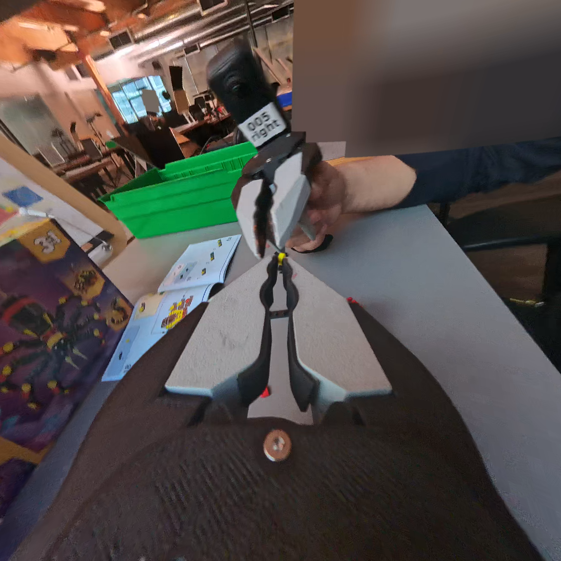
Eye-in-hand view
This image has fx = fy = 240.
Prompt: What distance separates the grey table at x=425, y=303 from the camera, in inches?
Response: Close to 8 in.

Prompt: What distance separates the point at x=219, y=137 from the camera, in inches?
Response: Close to 157 in.

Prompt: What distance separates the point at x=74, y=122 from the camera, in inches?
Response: Close to 192 in.

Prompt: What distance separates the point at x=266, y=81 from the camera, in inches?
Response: Close to 8 in.

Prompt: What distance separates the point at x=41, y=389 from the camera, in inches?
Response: Close to 8 in.

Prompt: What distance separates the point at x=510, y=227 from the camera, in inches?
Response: Close to 13 in.

